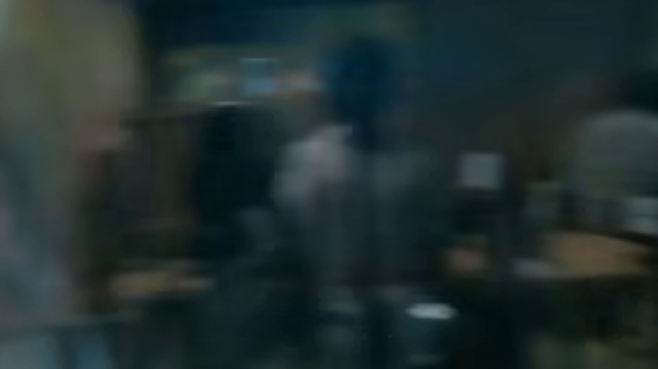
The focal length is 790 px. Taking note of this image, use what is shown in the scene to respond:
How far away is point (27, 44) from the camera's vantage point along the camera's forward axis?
0.57m

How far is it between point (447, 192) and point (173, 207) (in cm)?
20.7

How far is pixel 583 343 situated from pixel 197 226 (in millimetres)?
315

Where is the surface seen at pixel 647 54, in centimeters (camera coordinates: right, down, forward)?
(24.4, -9.8, 63.5)

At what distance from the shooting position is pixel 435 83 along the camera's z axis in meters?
0.61

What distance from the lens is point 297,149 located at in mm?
595

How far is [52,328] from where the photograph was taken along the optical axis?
1.807 feet

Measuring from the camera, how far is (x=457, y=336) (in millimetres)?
609

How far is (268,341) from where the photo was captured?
59.1 centimetres

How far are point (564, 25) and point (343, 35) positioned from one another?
170 millimetres

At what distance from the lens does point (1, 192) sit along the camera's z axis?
556mm

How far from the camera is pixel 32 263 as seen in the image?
1.824 ft

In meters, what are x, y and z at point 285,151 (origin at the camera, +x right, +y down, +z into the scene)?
(-0.033, -0.023, 0.593)

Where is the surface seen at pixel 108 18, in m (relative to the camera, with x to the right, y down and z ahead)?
(-0.161, -0.119, 0.576)

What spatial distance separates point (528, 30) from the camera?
62.1cm
